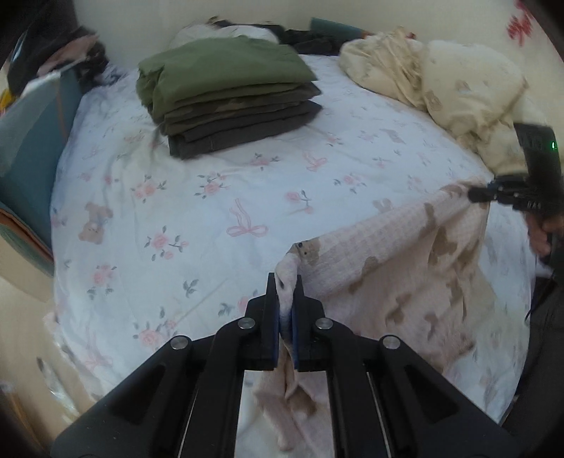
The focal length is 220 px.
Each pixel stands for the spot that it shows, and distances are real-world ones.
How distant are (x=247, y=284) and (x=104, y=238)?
20.5 cm

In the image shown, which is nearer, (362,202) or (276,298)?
(276,298)

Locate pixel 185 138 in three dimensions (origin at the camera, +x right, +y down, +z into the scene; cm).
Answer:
(-14.7, -13.2, 28.4)

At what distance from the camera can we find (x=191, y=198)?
0.27 metres

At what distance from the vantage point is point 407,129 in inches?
18.77

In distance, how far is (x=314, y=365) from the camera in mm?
66

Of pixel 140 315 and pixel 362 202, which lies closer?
pixel 140 315

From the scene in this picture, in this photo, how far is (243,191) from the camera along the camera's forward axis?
0.947 feet

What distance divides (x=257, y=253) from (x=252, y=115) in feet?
0.73

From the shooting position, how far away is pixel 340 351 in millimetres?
63

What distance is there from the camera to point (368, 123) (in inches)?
17.73

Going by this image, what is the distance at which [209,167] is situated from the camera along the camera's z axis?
307 millimetres

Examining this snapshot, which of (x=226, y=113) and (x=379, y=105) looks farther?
(x=379, y=105)

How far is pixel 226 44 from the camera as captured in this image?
10.41 inches

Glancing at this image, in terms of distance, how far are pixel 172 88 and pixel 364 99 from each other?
21.76 inches

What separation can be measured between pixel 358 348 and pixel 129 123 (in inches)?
21.40

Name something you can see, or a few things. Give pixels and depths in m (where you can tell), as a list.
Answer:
- teal cushion (25, 148)
- cream quilt (458, 81)
- floral white bedsheet (212, 197): 0.277 m

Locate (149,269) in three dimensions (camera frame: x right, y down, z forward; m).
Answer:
(-0.151, 0.049, 0.209)
